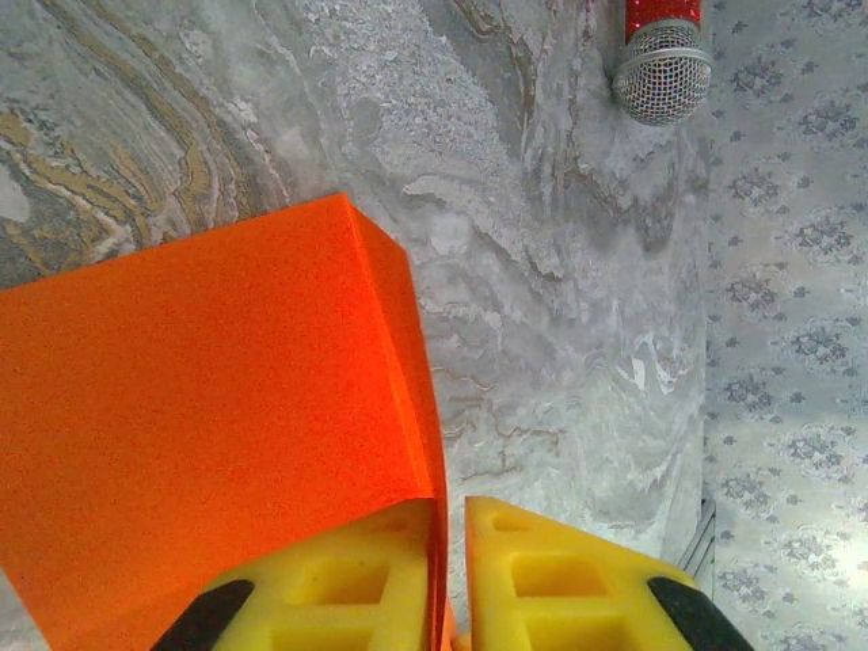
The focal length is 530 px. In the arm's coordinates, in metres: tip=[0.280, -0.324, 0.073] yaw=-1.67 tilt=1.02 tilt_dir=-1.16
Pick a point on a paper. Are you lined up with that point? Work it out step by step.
Paper: pixel (217, 421)
Going straight down, the gripper lands at: (308, 487)
Error right in the picture ≈ -0.017 m
Error up in the picture ≈ 0.016 m
Picture right, in the arm's axes = (cos(yaw), sin(yaw)) = (cos(-1.67), sin(-1.67)) = (-0.099, -0.995)
Picture up, in the arm's axes = (-sin(yaw), cos(yaw)) = (0.995, -0.099)
Move = error right × picture right + error up × picture up = -0.017 × (-0.099, -0.995) + 0.016 × (0.995, -0.099) = (0.018, 0.015) m
New position = tip + move = (0.280, -0.324) + (0.018, 0.015) = (0.298, -0.309) m
Length of the move = √(0.018² + 0.015²) = 0.023 m
Lined up (within 0.02 m)? 0.023 ≥ 0.02, so no
